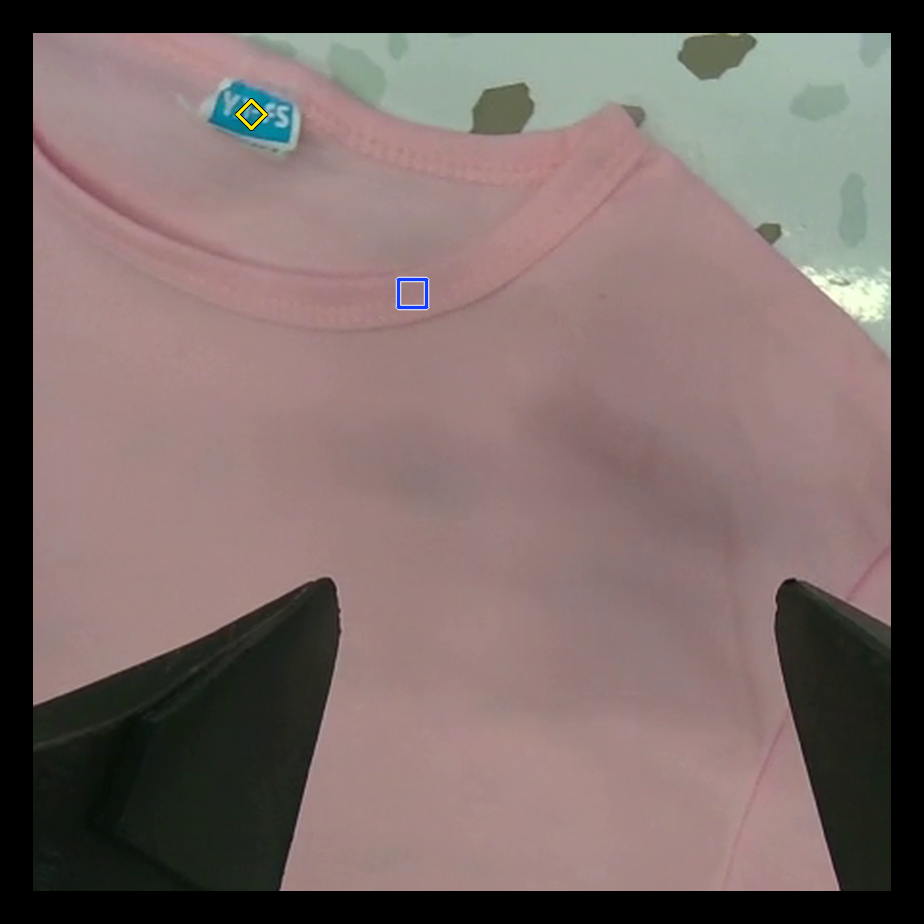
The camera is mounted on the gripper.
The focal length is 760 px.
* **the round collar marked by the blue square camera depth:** 21.1 centimeters
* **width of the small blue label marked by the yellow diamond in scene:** 1.4 centimeters
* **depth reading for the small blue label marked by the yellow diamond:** 19.7 centimeters
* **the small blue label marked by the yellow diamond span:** 2.4 centimeters
